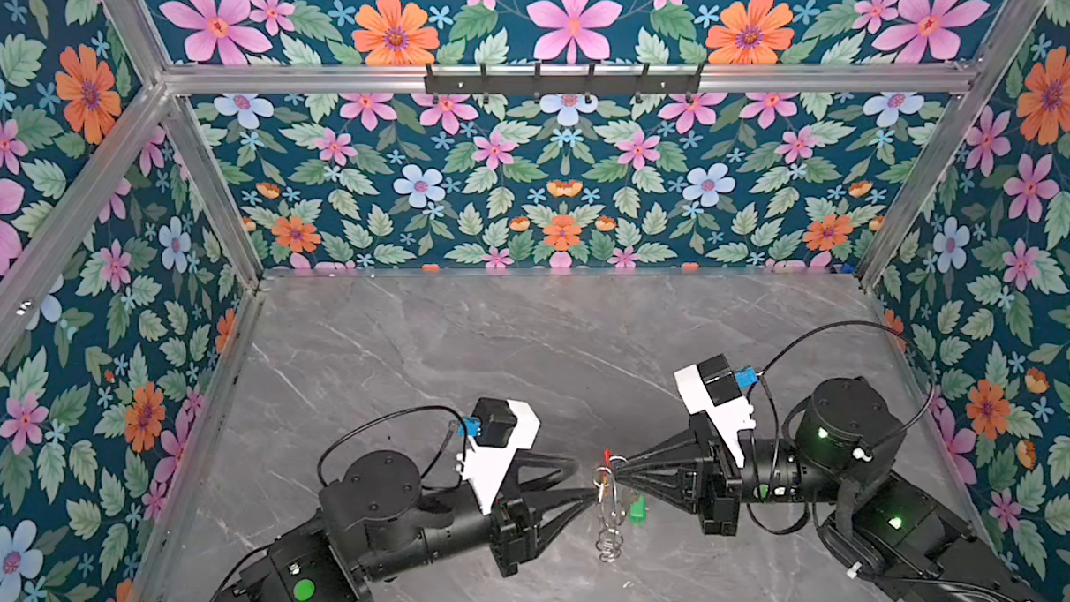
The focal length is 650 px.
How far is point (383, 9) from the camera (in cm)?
88.2
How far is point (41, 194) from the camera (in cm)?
75.4
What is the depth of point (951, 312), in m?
1.045
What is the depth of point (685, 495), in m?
0.578
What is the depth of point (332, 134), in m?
1.041
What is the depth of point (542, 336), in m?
1.133
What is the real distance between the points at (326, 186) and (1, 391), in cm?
56.5
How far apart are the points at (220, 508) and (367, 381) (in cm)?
28.7
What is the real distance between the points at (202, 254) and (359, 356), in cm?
32.7
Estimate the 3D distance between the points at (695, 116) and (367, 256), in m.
0.646
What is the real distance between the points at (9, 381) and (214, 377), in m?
0.434
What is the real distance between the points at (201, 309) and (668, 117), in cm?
84.4
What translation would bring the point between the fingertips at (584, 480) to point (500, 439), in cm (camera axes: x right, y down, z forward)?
-7.5, -5.1, -7.9
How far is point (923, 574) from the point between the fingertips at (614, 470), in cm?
24.8
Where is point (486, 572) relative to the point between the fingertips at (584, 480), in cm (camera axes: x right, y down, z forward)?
-11.0, 19.0, 28.4
